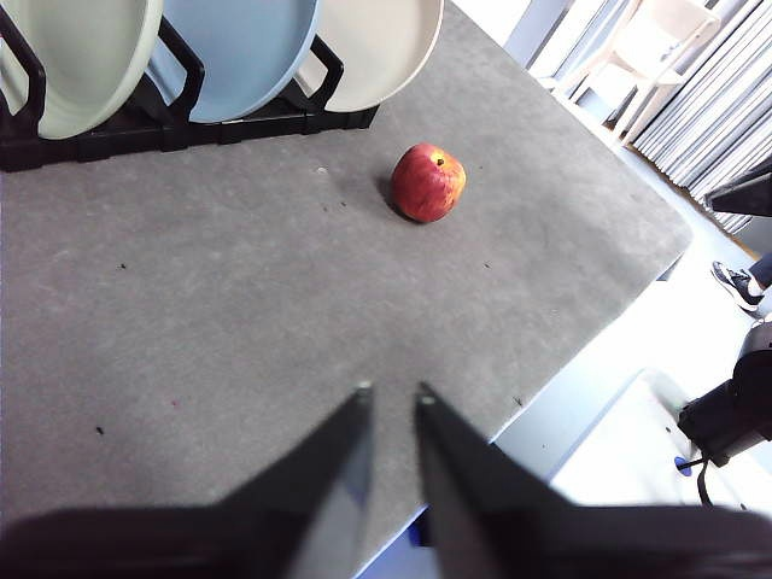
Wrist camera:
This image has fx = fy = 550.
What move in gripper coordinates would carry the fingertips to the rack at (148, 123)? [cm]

21.1 cm left, 4.0 cm up, 38.4 cm forward

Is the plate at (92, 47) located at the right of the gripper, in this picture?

no

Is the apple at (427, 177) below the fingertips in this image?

no

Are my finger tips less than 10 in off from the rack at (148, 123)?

no

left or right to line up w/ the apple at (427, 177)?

right

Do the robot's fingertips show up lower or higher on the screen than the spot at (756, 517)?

higher

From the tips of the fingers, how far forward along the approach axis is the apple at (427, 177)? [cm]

roughly 43.0 cm

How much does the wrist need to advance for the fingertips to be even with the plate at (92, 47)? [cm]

roughly 33.4 cm

